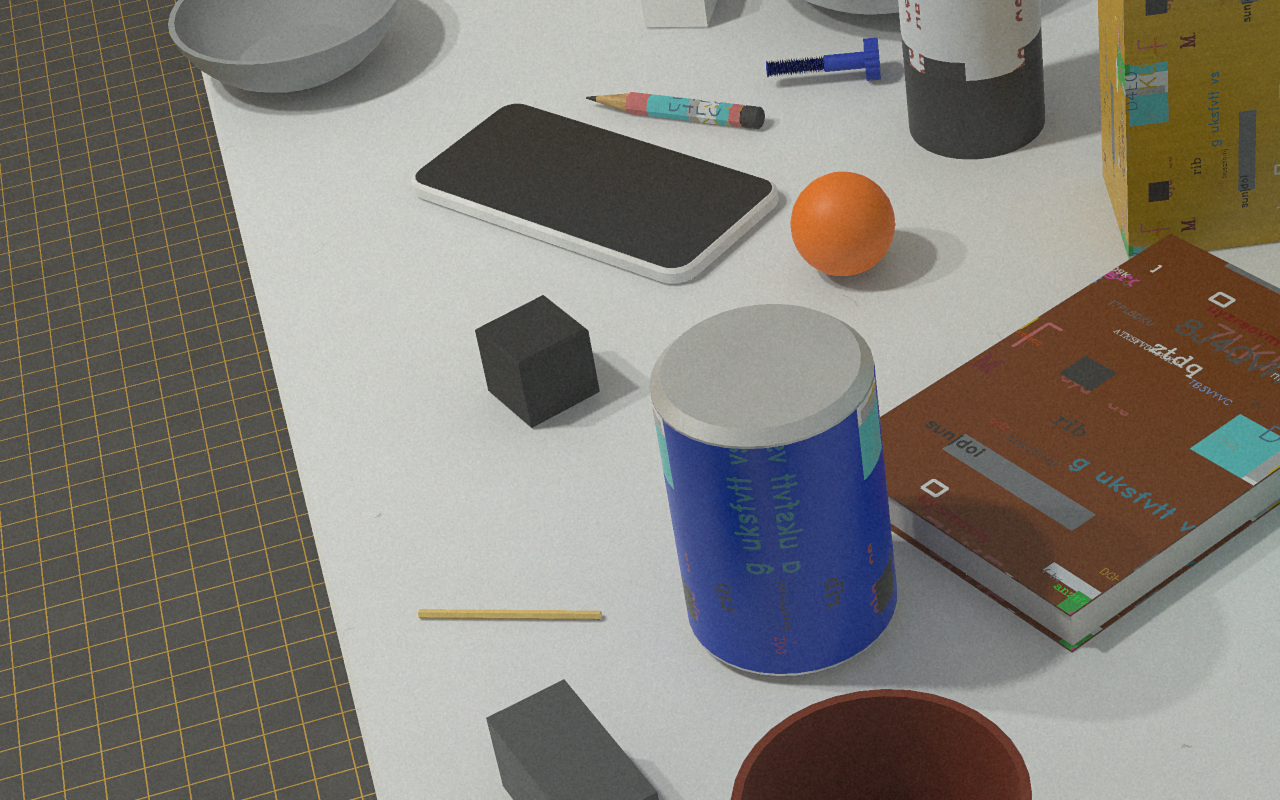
Input: In the real world, how wide is the can, in centimeters?
Output: 7.2
Input: how long the can is, in centimeters?
Output: 12.6
Input: How do the can and the phone compare, which is closer to the camera?
Output: can
Input: what depth is the book at
(in centimeters)
Output: 91.5
